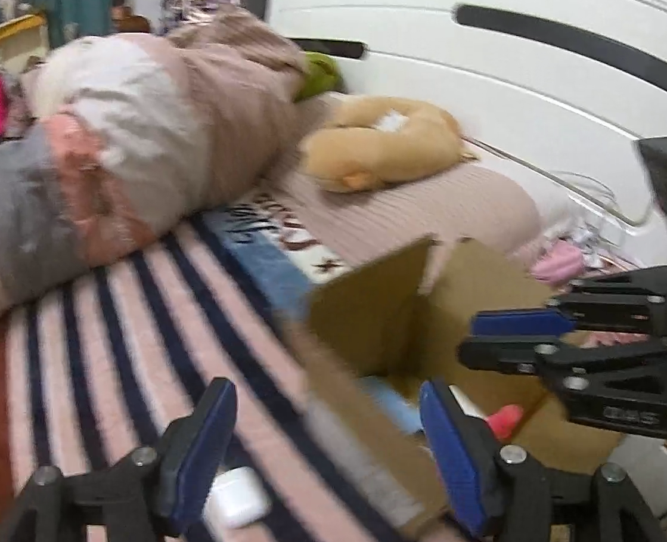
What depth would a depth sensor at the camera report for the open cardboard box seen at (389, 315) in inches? 12.4 inches
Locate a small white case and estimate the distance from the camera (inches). (238, 496), 10.4 inches
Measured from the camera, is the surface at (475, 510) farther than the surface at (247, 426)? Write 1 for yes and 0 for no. 0
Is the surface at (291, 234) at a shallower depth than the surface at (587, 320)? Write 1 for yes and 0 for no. 0
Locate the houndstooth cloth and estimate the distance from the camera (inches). This image doesn't seem to have a houndstooth cloth in it.
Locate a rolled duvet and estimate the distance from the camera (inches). (92, 177), 18.0 inches
